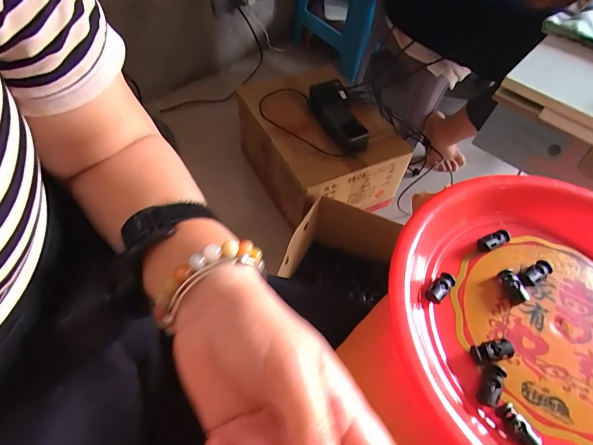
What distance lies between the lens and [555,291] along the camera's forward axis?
0.951 feet

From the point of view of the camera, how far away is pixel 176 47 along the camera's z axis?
1105 millimetres

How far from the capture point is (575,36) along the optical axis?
1.640ft

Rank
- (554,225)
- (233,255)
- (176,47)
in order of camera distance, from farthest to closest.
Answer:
(176,47) > (554,225) > (233,255)

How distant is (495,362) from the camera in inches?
9.91

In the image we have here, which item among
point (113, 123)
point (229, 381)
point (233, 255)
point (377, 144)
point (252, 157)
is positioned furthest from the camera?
point (252, 157)

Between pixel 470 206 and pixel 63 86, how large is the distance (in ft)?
1.03

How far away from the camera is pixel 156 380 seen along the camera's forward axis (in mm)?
299

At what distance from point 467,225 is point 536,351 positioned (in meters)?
0.11

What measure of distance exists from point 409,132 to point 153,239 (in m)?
0.94

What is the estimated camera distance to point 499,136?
536 mm

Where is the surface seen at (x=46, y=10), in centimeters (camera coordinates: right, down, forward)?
(-12.2, -10.4, 17.8)

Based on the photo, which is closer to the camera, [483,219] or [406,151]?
[483,219]

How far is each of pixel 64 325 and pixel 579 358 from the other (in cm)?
34.5

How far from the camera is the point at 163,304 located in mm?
206

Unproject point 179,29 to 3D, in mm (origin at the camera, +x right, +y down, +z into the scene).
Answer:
(-342, -565, 1062)

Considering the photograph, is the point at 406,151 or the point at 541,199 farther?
the point at 406,151

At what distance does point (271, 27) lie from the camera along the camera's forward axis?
1.23 metres

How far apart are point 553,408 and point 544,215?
161 millimetres

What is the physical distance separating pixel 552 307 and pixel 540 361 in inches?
1.89

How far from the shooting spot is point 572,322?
27.9 centimetres

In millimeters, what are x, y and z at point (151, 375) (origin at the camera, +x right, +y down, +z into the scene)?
(-118, 124, 295)

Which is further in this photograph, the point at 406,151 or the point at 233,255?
the point at 406,151
